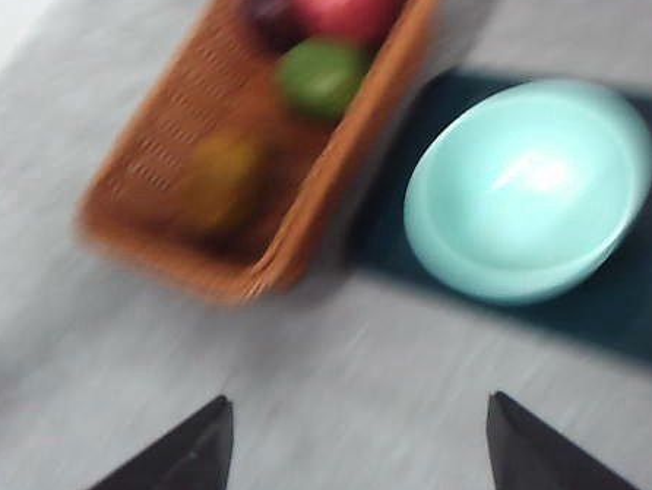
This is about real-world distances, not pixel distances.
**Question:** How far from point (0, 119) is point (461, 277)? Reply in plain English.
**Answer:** Around 0.565 m.

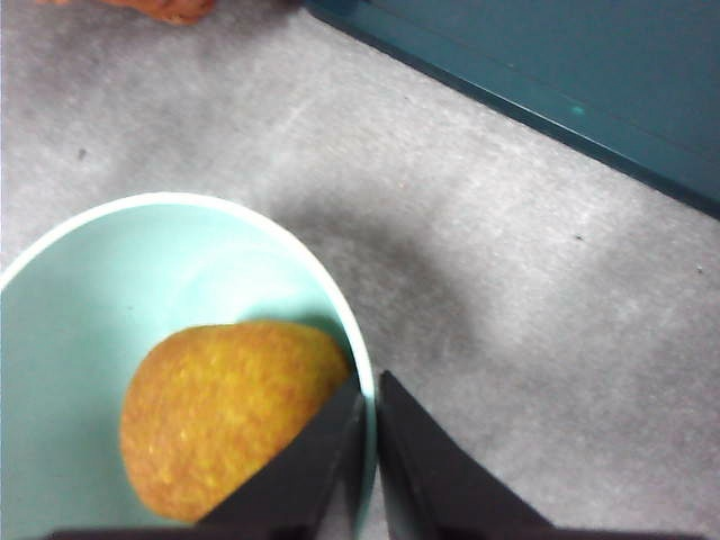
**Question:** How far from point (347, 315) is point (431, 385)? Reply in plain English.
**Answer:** Around 0.061 m.

